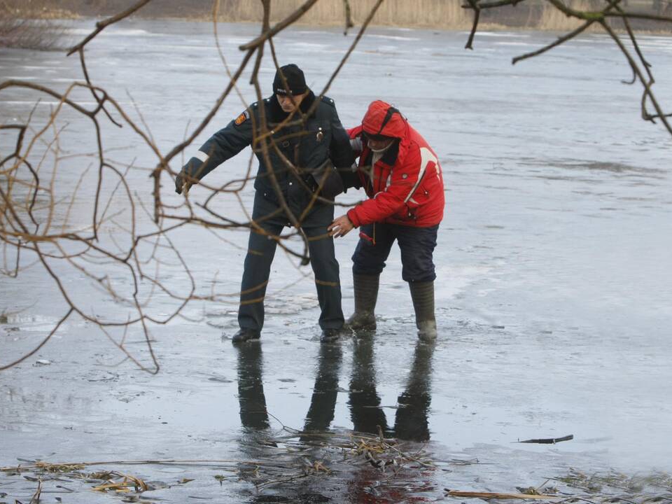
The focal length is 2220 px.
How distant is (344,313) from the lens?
14.8m

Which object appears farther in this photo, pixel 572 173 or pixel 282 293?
pixel 572 173

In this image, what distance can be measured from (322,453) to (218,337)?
3711 mm

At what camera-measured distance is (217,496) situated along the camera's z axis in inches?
347

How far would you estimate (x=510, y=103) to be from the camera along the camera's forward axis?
43622 mm

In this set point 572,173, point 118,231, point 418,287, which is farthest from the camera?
point 572,173

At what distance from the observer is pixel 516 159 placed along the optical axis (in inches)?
1162

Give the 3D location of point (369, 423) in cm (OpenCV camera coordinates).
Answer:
(16, 83, 1074)

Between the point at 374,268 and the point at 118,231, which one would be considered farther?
the point at 118,231

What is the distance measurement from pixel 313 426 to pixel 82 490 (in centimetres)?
203

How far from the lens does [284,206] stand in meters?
5.14

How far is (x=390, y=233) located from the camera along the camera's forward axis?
1377 cm

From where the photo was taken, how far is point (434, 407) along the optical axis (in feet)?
37.2

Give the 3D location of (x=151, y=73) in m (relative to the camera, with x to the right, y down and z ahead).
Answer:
(-4.00, -3.88, 48.10)

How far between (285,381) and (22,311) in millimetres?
2769

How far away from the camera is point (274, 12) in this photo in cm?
7325

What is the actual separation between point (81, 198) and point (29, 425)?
461 inches

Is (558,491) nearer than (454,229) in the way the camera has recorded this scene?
Yes

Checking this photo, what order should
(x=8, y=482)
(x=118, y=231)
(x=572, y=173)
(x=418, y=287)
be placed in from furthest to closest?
(x=572, y=173) → (x=118, y=231) → (x=418, y=287) → (x=8, y=482)

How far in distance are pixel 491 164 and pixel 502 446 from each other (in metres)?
18.2

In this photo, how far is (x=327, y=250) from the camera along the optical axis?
1334cm

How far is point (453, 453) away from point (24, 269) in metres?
6.90

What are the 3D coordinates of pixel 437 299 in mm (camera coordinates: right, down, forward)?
(717, 337, 15609)
